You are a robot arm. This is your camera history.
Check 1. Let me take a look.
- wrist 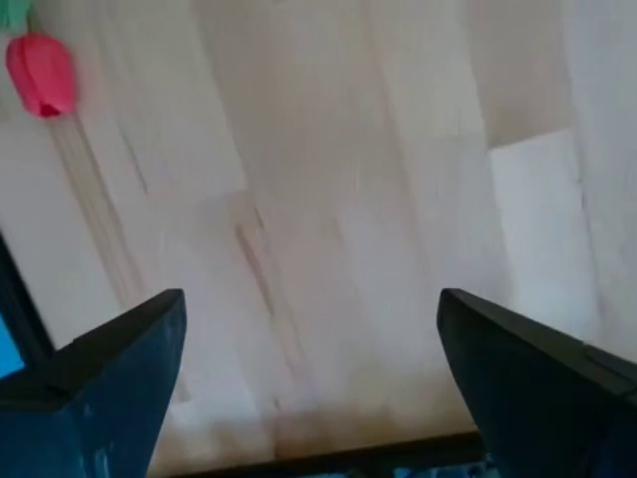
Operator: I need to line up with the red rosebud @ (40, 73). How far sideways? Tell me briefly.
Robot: Close to 14.7cm left.
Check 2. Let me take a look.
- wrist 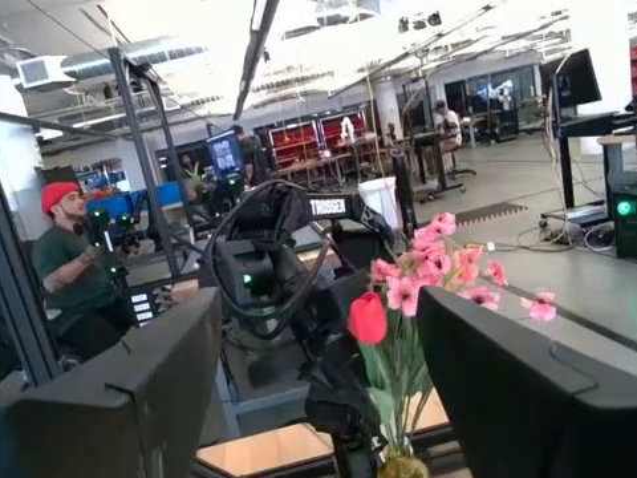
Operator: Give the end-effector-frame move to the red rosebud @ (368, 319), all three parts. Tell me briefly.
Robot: 8.4cm right, 17.4cm down and 27.8cm forward, relative to the hand.
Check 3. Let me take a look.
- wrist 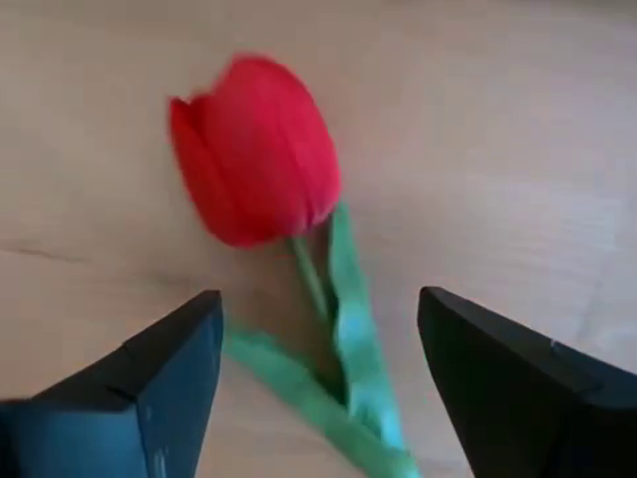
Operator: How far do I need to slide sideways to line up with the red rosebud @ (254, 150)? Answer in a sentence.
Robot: I'd say 1.5cm left.
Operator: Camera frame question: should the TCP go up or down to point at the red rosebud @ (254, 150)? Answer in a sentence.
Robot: Go up to aim at the red rosebud @ (254, 150).
